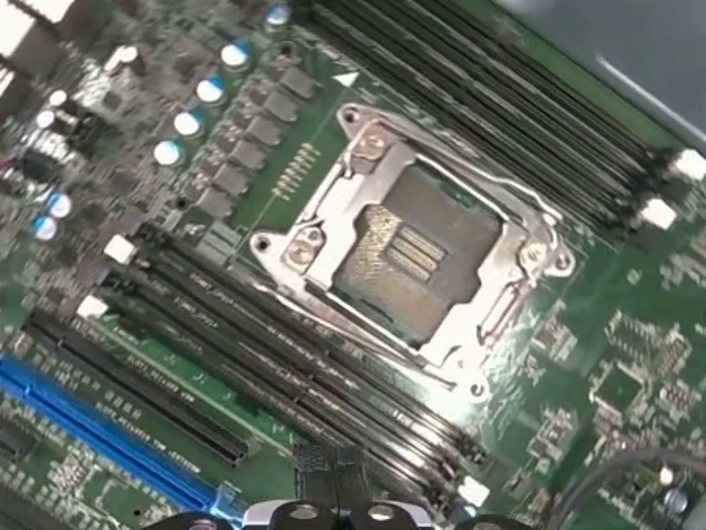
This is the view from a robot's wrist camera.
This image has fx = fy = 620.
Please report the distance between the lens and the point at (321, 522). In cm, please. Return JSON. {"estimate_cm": 10.4}
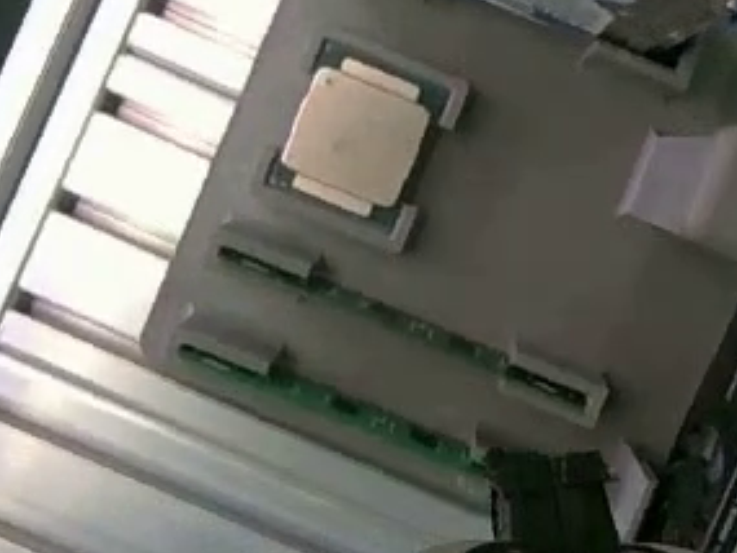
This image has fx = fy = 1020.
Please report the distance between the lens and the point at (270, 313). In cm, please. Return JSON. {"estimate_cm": 37.9}
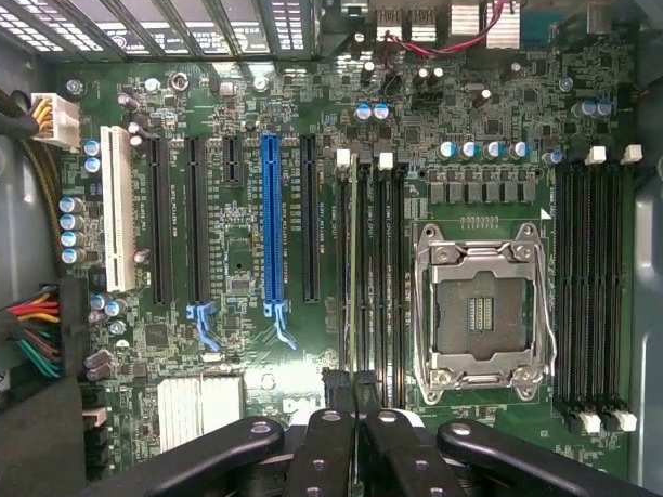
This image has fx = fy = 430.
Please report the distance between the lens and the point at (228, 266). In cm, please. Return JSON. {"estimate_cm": 23.7}
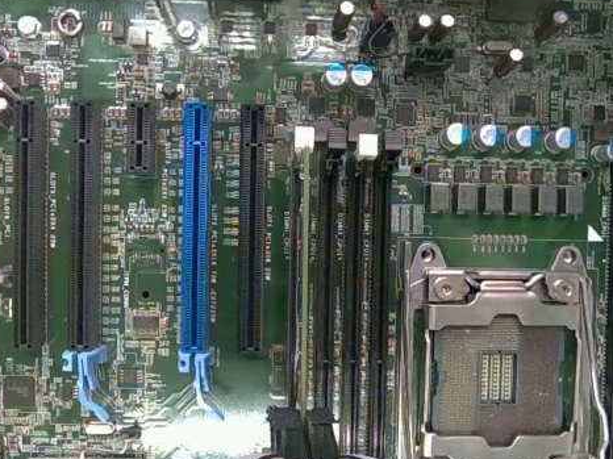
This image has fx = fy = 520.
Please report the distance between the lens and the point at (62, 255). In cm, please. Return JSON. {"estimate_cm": 18.9}
